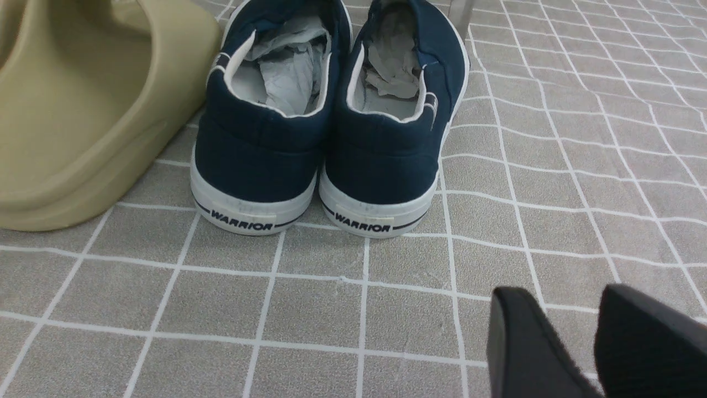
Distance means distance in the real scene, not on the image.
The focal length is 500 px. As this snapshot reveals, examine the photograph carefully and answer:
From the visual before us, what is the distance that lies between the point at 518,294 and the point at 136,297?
200mm

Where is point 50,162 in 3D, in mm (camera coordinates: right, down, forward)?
(-174, -24, 289)

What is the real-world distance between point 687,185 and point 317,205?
0.860ft

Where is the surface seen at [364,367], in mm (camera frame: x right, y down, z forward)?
(5, 75, 230)

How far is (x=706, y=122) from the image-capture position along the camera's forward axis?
0.420 meters

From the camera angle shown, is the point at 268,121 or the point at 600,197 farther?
the point at 600,197

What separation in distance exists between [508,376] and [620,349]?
46mm

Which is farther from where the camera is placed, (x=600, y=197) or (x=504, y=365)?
(x=600, y=197)

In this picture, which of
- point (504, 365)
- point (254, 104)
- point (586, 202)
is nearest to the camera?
point (504, 365)

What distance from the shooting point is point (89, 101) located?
328 millimetres

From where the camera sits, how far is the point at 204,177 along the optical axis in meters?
0.265

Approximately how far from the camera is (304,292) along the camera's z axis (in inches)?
10.15

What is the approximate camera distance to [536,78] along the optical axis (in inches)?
17.74

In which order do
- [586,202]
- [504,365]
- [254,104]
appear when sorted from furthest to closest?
[586,202] → [254,104] → [504,365]

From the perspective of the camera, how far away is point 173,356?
22.6 centimetres

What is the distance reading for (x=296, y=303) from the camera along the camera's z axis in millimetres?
252

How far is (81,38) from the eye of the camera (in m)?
0.347

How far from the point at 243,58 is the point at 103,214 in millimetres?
119

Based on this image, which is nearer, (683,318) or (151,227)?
(683,318)

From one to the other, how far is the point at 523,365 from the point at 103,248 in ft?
0.803

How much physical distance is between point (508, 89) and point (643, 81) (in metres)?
0.140

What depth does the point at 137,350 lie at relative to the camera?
0.227m

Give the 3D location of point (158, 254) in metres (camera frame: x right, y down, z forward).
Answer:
(-0.104, 0.027, 0.268)
